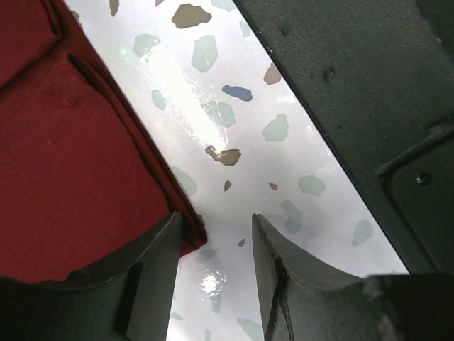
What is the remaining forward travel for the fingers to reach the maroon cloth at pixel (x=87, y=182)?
2.8 centimeters

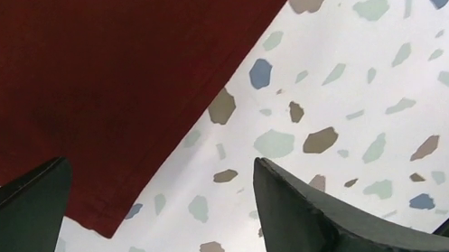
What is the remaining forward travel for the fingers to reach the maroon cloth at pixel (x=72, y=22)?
5.0 centimeters

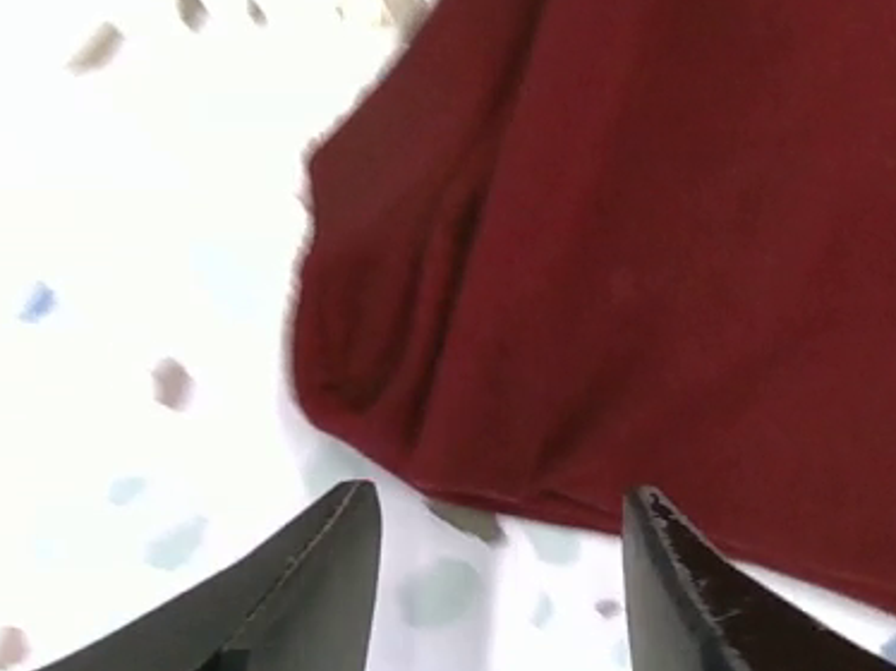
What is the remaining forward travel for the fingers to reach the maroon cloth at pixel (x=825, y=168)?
7.2 centimeters

